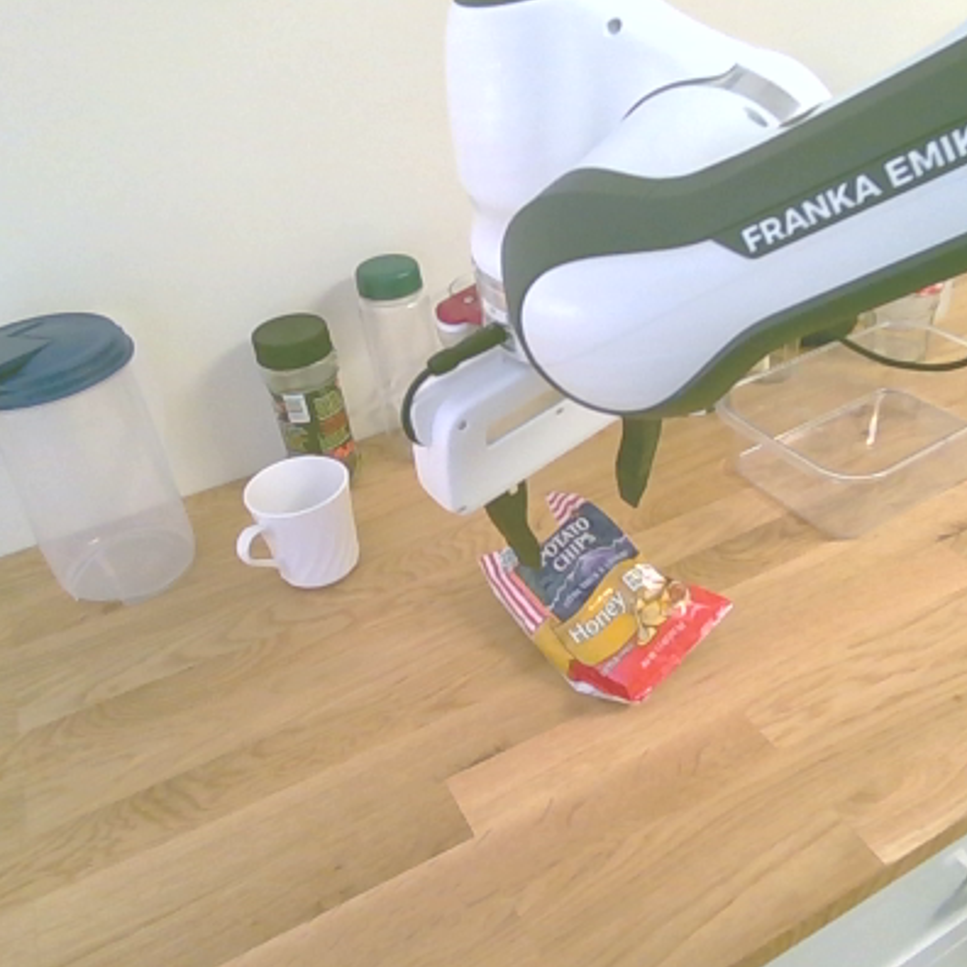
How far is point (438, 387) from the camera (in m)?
0.484
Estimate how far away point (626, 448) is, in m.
0.629
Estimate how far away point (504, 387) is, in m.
0.494
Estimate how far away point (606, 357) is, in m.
0.341
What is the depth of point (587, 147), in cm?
40.9
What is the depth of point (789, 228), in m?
0.293
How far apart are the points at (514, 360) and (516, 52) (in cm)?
15.9
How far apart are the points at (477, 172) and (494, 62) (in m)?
0.051
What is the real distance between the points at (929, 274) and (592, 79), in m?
0.175
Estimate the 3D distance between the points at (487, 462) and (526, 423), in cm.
3.0
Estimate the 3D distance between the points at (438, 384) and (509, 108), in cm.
14.0
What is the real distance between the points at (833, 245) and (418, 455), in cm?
28.4
